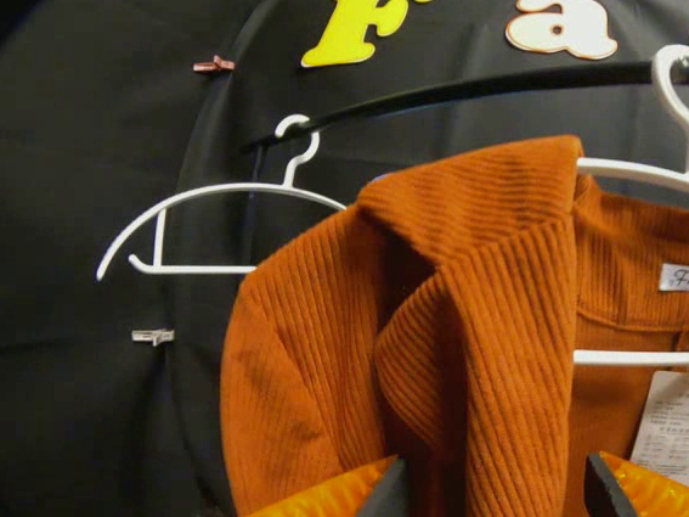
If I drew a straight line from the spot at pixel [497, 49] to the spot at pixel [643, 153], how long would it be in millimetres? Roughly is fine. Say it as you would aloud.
three hundred sixty-nine millimetres
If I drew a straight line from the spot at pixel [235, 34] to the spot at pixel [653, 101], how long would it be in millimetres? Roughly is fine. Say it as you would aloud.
one thousand fifteen millimetres
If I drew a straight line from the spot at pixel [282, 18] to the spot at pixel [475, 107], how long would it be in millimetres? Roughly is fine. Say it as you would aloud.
six hundred twenty-five millimetres
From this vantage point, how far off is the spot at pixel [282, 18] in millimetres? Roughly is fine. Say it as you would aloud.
eight hundred forty-two millimetres
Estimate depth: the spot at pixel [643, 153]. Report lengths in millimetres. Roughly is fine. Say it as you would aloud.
four hundred ninety-seven millimetres
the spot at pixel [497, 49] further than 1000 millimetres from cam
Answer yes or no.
no
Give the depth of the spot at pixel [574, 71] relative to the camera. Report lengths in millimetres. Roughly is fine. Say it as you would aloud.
one hundred sixty-nine millimetres
